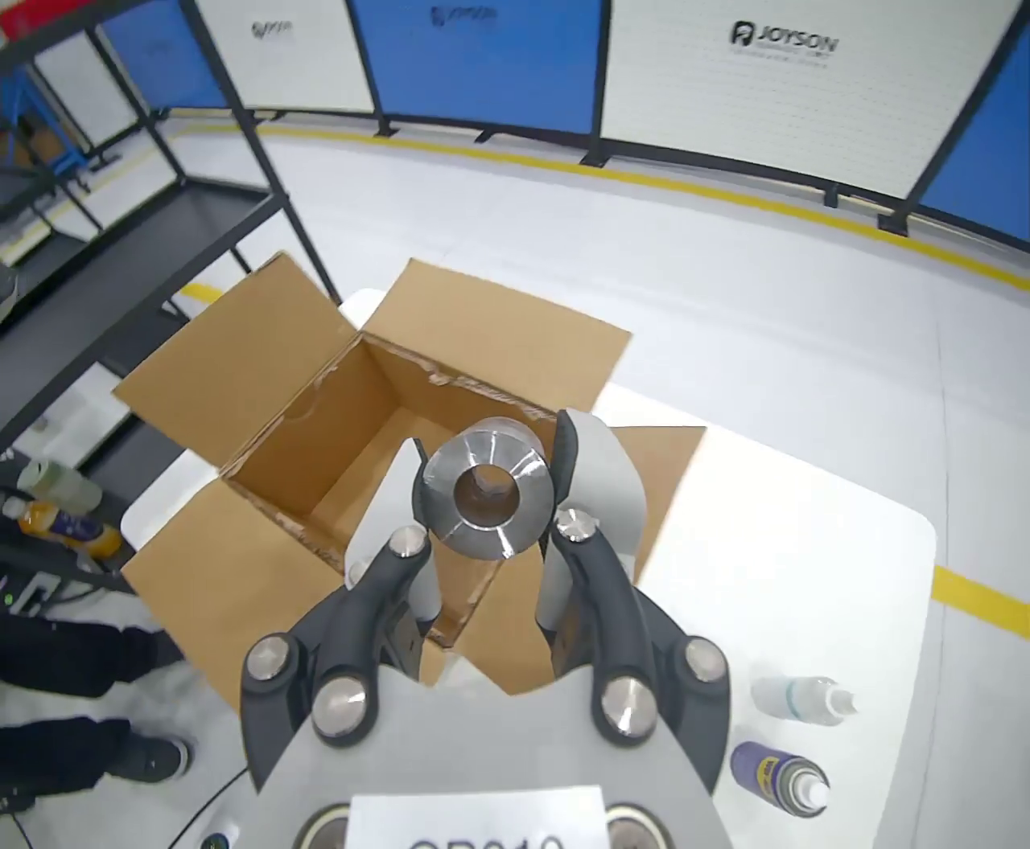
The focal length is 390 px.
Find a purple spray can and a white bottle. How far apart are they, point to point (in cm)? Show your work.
Purple spray can: at (777, 772), depth: about 29.9 cm
White bottle: at (800, 697), depth: about 32.8 cm
Gap in the image plane: about 5.8 cm
Depth gap = 32.8 - 29.9 = 2.9 cm
Total distance = sqrt(gap in the image plane^2 + depth gap^2) = sqrt(5.8^2 + 2.9^2) = 6.5 cm
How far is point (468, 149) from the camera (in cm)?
239.3
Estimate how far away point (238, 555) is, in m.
0.344
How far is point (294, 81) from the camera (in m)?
2.536
